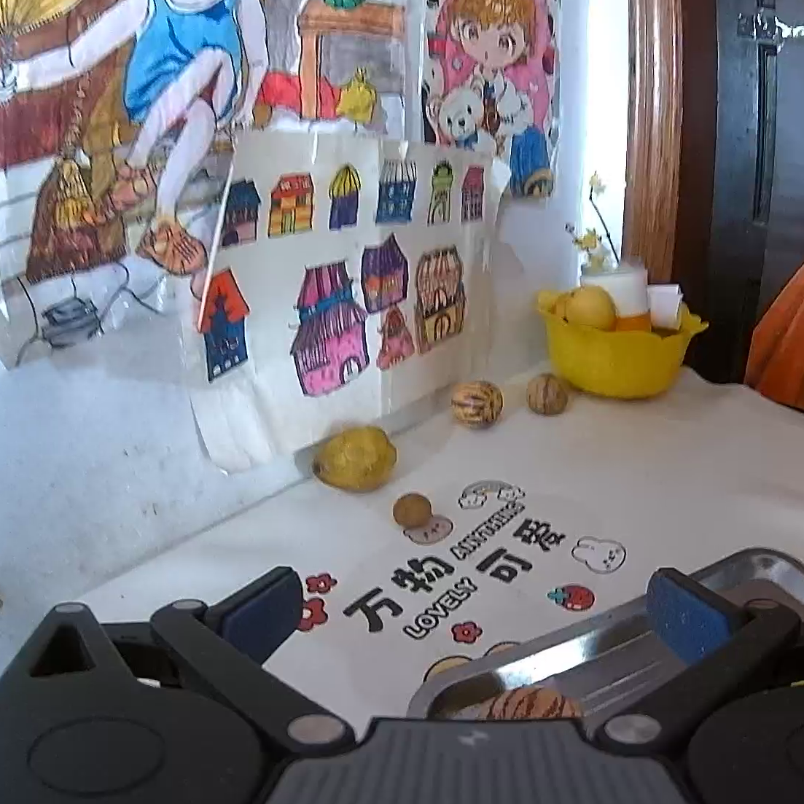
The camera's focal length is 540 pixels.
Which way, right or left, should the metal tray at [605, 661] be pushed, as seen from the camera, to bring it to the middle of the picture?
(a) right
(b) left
b
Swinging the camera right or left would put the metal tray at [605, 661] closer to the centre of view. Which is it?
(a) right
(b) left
a
